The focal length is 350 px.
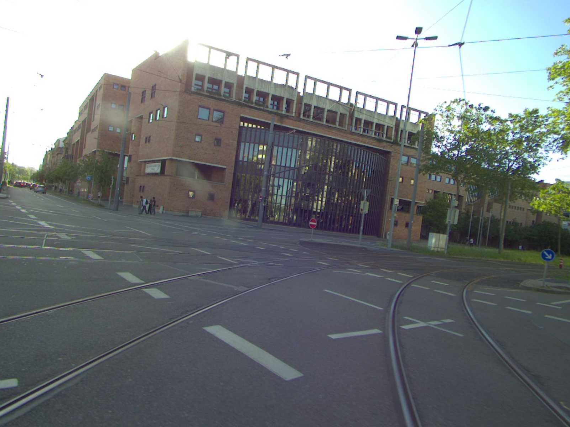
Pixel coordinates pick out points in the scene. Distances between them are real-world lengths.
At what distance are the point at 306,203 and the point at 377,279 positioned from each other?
40.1 m

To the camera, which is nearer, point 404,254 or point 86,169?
point 404,254

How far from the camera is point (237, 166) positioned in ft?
148

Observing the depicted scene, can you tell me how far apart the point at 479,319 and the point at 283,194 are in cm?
4215

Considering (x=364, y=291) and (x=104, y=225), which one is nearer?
(x=364, y=291)

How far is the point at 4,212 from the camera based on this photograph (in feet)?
49.7

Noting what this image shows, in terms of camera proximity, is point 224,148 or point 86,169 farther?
point 86,169

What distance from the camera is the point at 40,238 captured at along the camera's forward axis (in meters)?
9.55

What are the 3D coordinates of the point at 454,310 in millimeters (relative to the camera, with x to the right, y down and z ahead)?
(3627, 2017, 7653)

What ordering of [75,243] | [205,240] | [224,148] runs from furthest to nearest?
[224,148] → [205,240] → [75,243]

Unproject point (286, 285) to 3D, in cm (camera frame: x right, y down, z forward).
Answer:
(3, 155, 782)

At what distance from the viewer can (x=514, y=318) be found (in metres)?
7.61

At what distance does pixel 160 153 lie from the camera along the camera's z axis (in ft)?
144

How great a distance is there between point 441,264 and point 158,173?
116 feet

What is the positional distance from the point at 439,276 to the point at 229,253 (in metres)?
8.14

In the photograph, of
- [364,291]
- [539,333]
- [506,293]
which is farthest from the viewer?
[506,293]

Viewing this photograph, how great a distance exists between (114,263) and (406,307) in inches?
248

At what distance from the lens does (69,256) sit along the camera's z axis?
25.0 ft

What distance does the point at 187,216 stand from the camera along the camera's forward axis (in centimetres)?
4231

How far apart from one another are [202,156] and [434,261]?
29567mm

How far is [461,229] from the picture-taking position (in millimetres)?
81415

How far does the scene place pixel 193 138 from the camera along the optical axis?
139ft

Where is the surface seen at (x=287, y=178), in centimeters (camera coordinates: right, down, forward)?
(29, -427, 4504)
